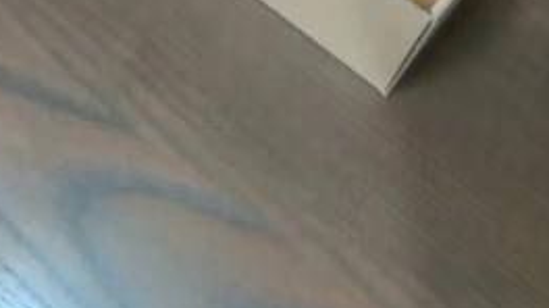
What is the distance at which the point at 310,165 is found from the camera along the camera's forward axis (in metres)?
0.34

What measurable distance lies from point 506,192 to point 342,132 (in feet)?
0.30

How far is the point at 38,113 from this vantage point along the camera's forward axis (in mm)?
345

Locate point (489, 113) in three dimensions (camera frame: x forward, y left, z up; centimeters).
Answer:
(34.9, -11.3, 2.1)

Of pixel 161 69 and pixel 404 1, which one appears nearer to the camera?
pixel 404 1

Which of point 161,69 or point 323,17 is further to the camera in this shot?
point 161,69

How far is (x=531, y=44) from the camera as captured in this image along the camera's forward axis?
35.8cm

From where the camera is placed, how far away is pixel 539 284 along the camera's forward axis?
33.1 centimetres

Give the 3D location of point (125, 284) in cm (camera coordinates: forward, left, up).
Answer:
(32.9, 7.1, -6.3)

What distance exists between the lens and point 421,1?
1.130 ft

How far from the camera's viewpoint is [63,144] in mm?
342

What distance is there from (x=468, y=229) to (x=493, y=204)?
0.02m

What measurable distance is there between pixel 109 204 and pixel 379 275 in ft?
0.45

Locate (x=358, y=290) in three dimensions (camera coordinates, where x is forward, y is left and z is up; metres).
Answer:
(0.330, -0.042, -0.068)

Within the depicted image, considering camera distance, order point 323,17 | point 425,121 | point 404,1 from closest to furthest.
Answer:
point 404,1, point 323,17, point 425,121

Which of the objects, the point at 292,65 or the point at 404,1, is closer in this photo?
the point at 404,1

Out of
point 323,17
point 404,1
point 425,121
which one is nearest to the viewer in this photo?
point 404,1

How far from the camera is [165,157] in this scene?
0.34 metres

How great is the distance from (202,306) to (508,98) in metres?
0.19

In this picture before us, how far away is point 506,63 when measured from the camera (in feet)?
1.17

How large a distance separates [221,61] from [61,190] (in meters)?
0.10

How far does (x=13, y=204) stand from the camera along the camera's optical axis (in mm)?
336

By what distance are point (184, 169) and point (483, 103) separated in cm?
15.8
